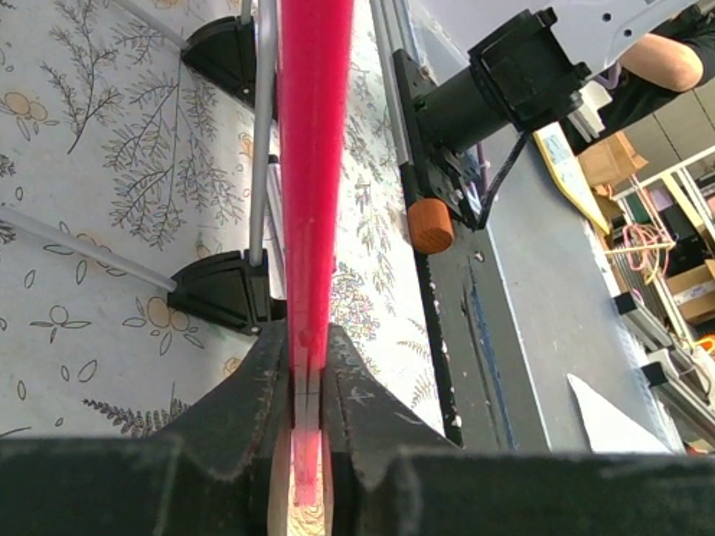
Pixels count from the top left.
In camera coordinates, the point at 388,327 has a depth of 36.7 cm.
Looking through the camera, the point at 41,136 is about 22.4 cm away.
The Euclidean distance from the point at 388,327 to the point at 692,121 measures 435.2 cm.
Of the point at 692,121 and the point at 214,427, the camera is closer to the point at 214,427.
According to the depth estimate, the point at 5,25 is 23.5 cm from the camera.
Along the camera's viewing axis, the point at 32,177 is 21.3 cm out.
